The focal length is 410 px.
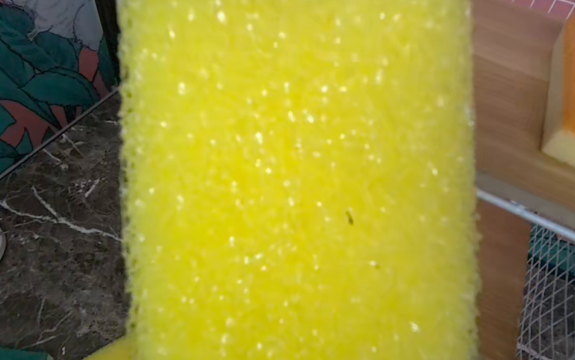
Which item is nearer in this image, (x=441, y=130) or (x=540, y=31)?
(x=441, y=130)

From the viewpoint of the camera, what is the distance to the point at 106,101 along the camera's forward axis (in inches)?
32.63

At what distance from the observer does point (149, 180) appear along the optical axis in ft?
0.270

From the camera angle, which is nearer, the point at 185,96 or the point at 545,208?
the point at 185,96

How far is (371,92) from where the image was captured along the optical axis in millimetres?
78

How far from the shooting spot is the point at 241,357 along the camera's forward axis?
0.080 m

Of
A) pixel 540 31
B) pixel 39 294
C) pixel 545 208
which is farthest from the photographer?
pixel 39 294

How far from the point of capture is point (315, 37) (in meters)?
0.078

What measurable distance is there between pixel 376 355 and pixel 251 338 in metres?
0.025

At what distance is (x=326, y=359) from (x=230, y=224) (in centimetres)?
3.1

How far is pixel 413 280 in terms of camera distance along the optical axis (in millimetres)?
78

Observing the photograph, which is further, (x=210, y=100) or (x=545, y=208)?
(x=545, y=208)

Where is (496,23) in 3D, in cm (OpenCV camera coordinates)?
(14.2, -9.9, 27.7)

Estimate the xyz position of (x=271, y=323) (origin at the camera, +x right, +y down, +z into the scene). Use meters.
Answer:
(-0.003, 0.027, 0.080)

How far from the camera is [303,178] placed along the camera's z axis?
0.079 m

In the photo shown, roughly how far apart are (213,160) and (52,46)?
2.678 feet

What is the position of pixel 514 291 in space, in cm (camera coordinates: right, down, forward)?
(18.9, 8.7, 33.0)

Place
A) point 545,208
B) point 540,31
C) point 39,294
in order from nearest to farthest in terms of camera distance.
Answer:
point 545,208, point 540,31, point 39,294

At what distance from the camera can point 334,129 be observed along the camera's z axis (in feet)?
0.257

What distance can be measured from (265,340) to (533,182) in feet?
0.511

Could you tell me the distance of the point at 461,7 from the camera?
0.260 feet

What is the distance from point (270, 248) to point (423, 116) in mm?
38

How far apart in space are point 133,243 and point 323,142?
0.043 metres
